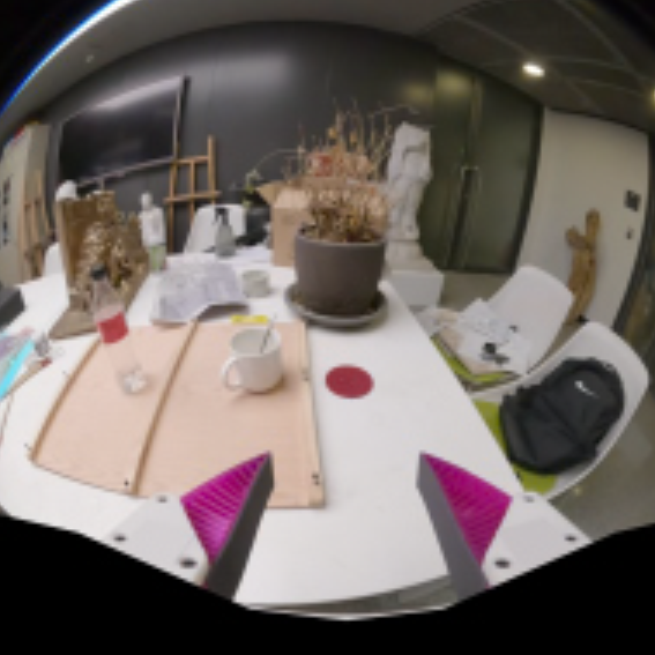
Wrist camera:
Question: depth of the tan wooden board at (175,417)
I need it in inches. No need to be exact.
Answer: 18 in

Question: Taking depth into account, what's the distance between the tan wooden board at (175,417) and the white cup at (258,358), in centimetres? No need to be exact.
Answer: 18 cm

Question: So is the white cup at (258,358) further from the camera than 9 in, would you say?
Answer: Yes

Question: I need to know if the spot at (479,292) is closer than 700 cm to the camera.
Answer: Yes

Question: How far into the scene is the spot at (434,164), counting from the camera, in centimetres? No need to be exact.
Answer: 264 cm

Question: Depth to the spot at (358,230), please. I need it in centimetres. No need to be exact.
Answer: 67 cm

